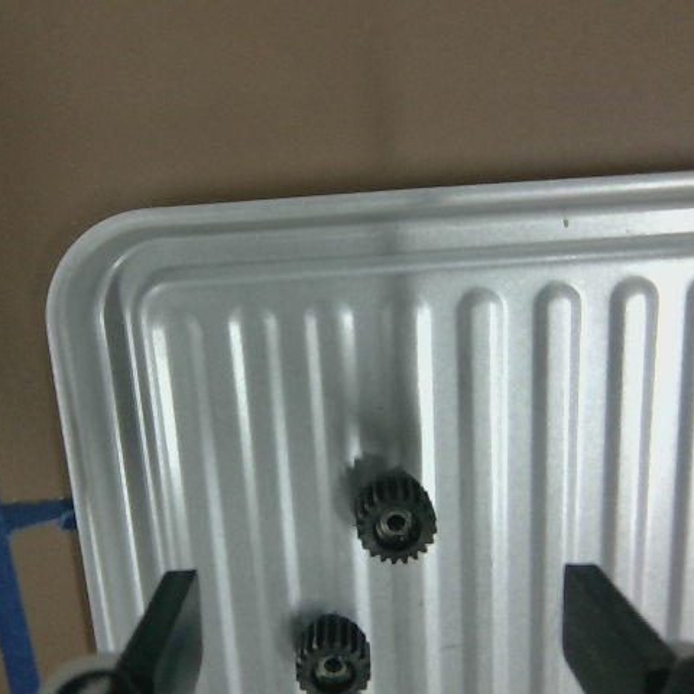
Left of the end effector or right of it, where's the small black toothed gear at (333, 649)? Left
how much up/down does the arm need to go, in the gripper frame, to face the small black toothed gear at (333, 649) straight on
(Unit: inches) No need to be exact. 1 inch down
